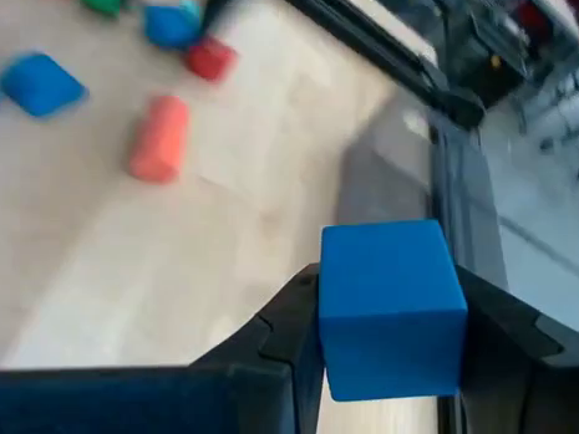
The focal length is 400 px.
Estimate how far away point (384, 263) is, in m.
0.092
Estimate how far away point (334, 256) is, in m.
0.095
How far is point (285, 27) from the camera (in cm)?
47.6
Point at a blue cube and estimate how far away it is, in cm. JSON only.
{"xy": [392, 302], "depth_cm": 8.1}
